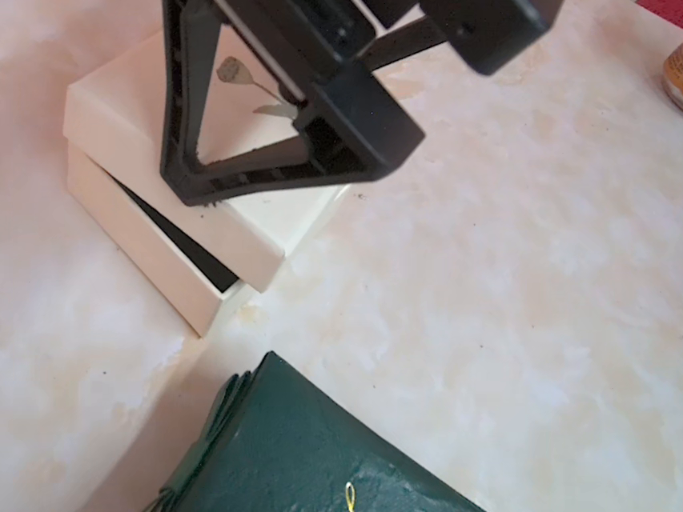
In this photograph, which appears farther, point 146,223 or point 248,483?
point 146,223

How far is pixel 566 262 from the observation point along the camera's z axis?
0.308 m

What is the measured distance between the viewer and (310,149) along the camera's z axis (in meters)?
0.128

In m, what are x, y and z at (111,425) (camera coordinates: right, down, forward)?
(-0.080, 0.055, 0.175)

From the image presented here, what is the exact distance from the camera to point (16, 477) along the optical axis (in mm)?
155

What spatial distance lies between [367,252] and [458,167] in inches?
3.38

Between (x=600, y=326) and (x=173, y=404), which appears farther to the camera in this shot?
(x=600, y=326)

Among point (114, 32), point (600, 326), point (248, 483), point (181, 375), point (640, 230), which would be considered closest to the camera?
point (248, 483)

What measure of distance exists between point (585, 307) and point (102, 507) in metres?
0.236

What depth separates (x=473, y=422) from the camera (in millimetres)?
237

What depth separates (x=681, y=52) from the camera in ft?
1.383

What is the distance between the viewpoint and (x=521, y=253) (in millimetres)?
299

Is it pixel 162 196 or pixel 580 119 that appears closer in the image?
pixel 162 196

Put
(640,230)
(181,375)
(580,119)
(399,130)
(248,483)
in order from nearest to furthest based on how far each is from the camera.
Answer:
(399,130)
(248,483)
(181,375)
(640,230)
(580,119)

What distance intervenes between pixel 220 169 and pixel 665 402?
23.4 centimetres

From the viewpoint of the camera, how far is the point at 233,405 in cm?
16.5

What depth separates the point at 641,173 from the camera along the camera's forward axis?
14.70 inches

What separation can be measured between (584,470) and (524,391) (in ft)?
0.109

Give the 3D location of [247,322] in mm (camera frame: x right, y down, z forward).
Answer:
(-40, 25, 216)

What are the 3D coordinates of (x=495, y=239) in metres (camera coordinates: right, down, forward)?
(0.071, -0.008, 0.296)

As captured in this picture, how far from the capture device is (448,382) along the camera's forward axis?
0.795 feet

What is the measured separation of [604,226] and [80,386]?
0.283 metres

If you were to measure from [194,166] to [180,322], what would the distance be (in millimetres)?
71
